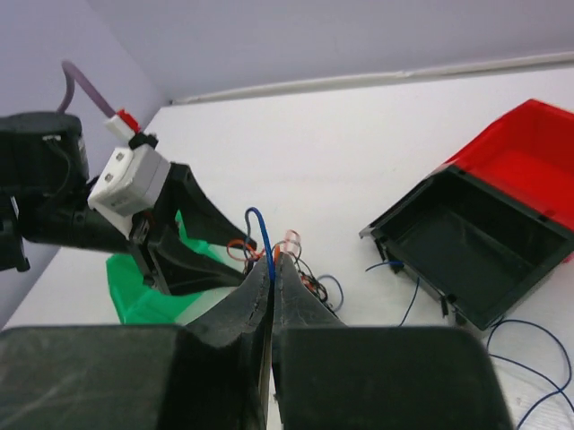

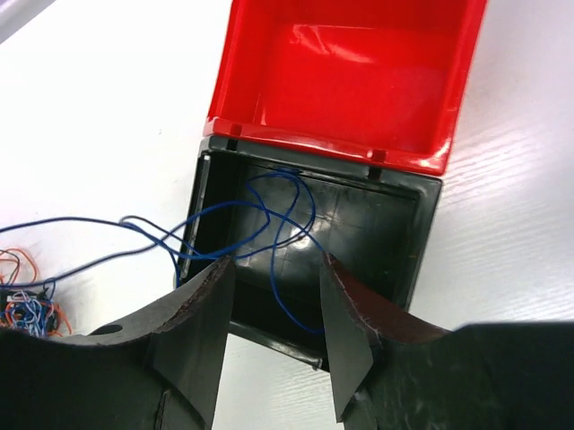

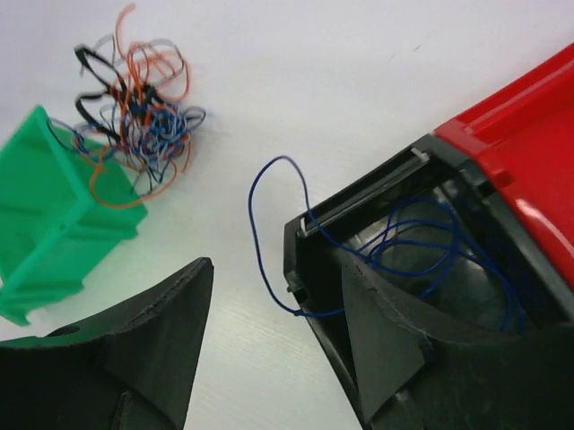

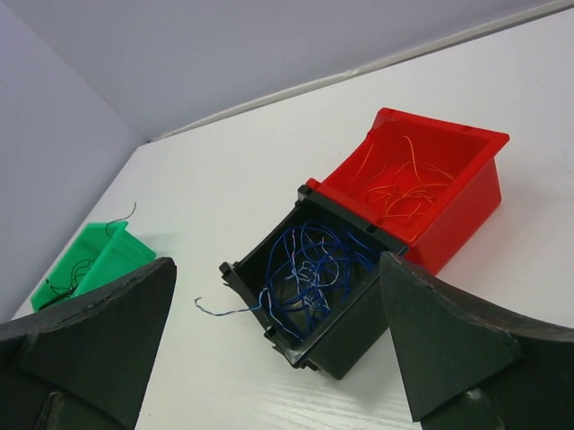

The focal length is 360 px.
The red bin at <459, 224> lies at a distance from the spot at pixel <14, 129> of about 875 mm.
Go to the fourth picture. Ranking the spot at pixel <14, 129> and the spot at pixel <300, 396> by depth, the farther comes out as the spot at pixel <14, 129>.
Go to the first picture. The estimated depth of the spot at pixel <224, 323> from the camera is 78 mm.
